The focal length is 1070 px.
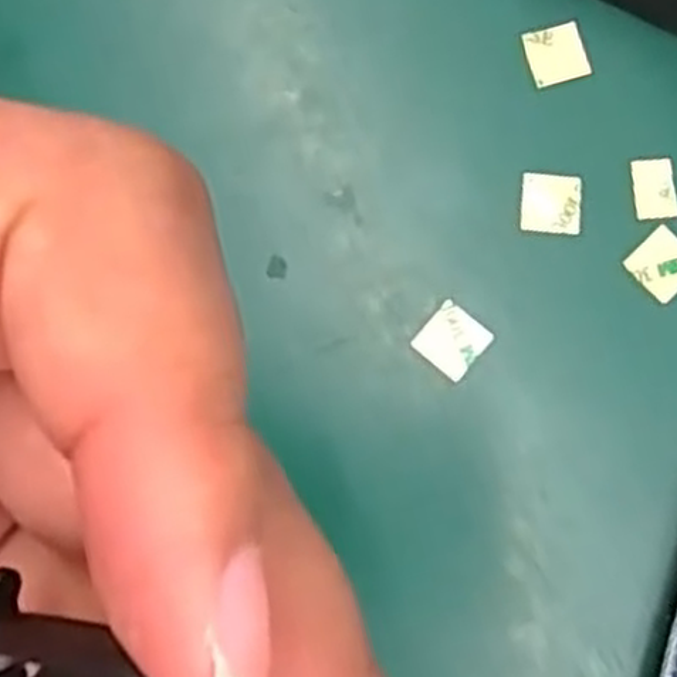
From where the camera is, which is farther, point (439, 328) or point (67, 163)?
point (439, 328)

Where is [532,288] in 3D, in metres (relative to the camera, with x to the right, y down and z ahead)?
(0.051, -0.013, 0.273)

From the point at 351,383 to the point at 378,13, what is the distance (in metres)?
0.101

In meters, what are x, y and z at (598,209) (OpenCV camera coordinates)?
(0.068, -0.034, 0.273)

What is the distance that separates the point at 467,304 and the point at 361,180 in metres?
0.043

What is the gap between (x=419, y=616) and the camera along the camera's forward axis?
0.882 feet

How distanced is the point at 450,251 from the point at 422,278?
0.034 feet

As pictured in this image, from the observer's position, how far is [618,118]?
274 millimetres

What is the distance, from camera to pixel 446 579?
269mm

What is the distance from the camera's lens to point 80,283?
9.0 cm

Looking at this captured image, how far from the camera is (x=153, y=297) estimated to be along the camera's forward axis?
91 mm

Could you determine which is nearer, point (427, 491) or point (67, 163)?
point (67, 163)

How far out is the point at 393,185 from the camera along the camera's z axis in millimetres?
279

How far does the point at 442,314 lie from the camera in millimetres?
273

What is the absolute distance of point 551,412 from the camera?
26.9 centimetres

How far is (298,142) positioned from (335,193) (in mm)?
17

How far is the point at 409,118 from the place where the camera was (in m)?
0.280

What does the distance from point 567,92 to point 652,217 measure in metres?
0.041

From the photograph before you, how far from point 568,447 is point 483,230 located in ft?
0.196

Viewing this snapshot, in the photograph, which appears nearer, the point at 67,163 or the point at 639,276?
the point at 67,163

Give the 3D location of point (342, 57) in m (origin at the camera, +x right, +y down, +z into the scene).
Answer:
(0.001, -0.076, 0.285)
